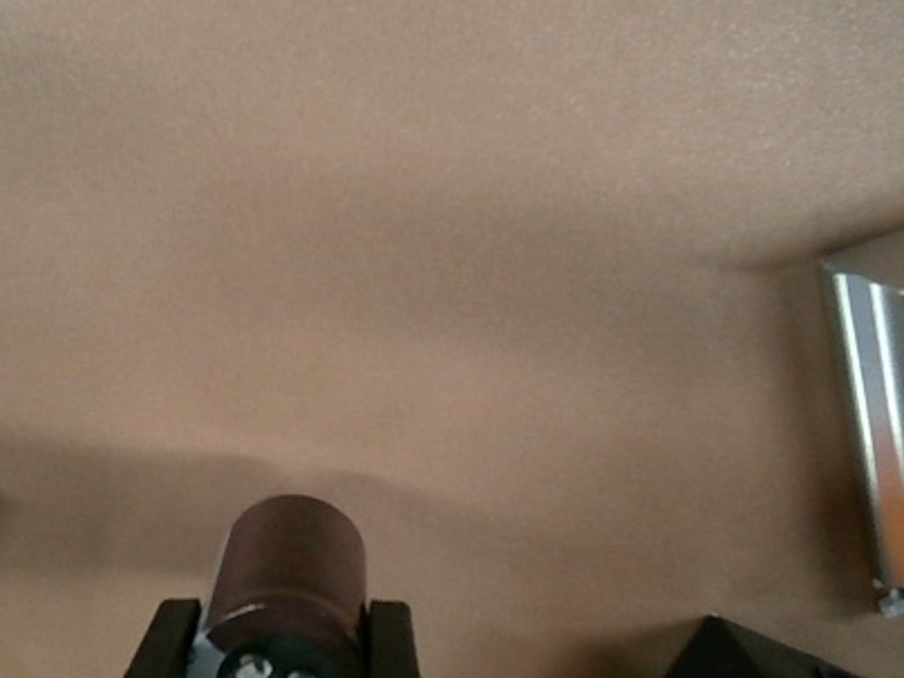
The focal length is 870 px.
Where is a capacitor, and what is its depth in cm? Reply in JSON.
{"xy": [287, 627], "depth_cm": 13.7}
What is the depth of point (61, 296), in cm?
18.3
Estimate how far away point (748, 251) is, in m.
0.18
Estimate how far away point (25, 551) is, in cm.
20.1
